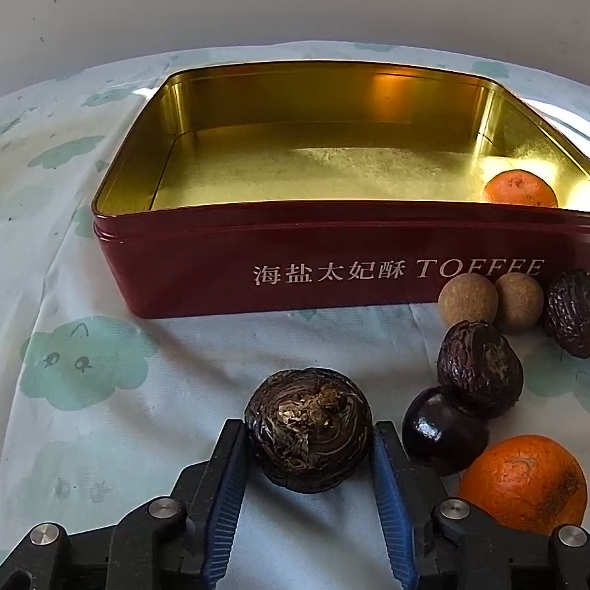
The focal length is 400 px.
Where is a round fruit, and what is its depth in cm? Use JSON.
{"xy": [309, 438], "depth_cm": 10.6}
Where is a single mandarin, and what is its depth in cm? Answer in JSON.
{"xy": [521, 190], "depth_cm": 17.0}
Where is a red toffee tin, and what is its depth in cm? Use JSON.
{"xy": [358, 269], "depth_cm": 14.6}
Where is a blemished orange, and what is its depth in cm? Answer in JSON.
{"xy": [523, 483], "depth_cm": 8.6}
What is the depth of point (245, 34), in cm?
50.5
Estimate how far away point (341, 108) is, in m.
0.261
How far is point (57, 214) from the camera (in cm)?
20.4
